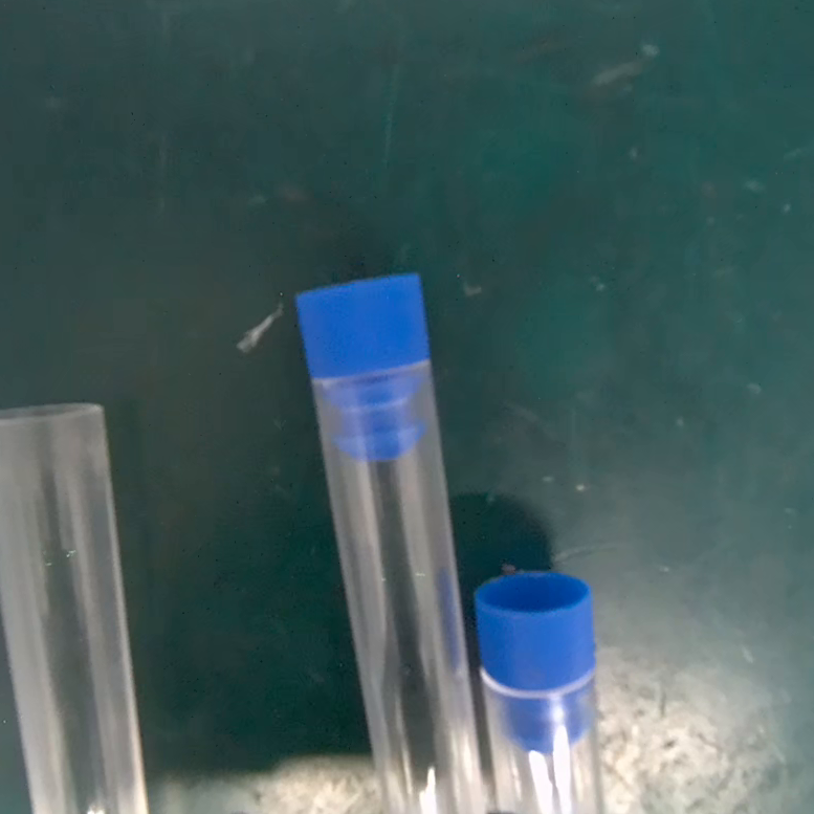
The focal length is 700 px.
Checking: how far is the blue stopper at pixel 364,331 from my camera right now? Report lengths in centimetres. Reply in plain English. Roughly 8 centimetres from the viewpoint.
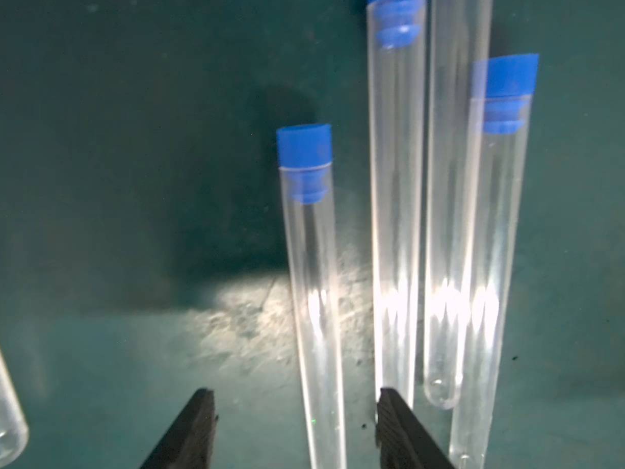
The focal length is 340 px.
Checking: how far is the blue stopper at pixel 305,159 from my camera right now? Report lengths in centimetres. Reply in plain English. Roughly 10 centimetres from the viewpoint.
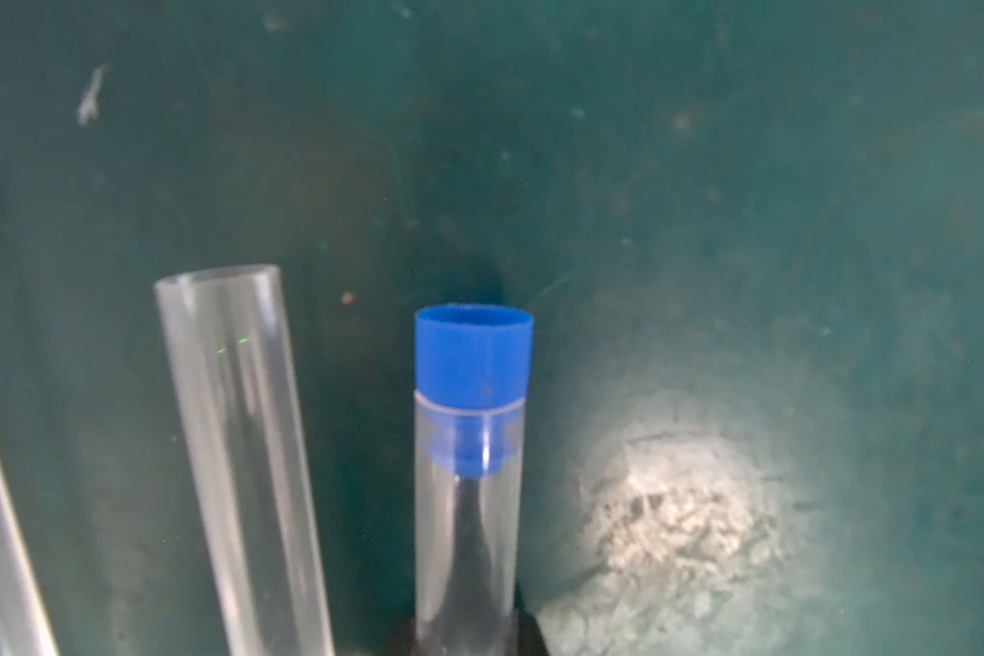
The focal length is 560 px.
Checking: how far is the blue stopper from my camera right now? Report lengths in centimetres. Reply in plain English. Roughly 7 centimetres from the viewpoint.
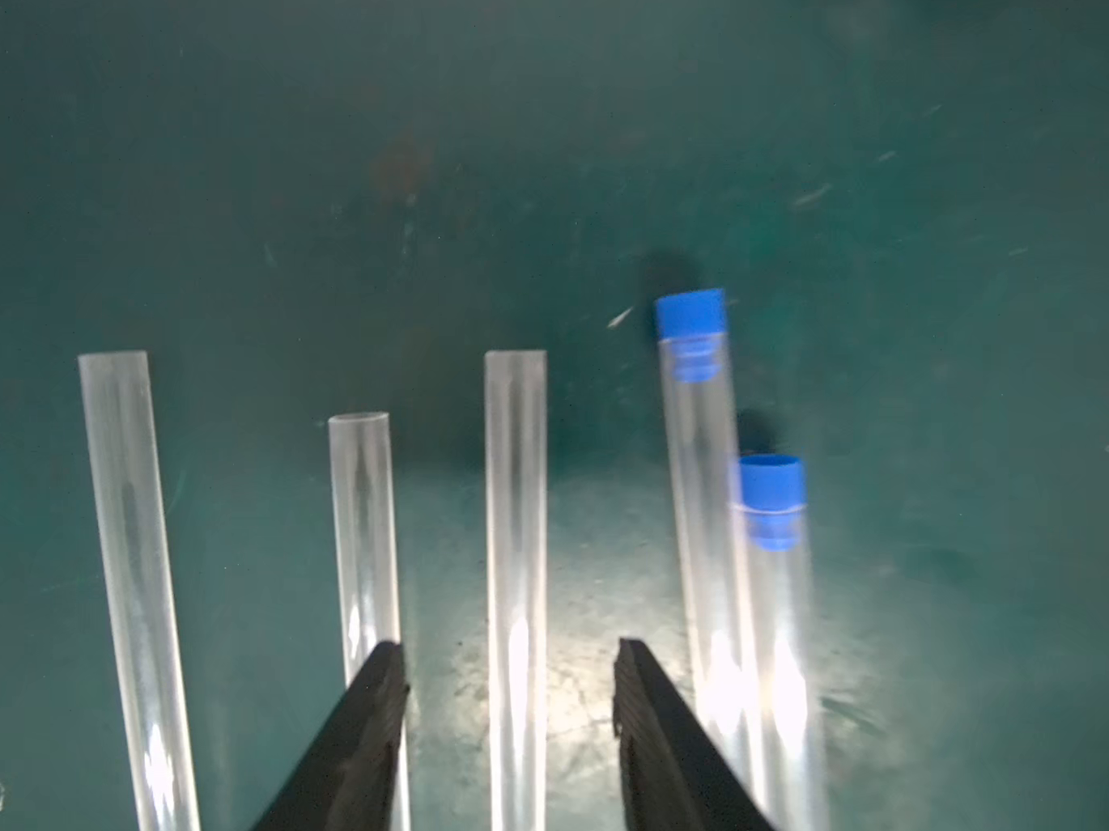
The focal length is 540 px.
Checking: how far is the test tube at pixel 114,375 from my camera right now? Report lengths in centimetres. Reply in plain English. Roughly 15 centimetres from the viewpoint.
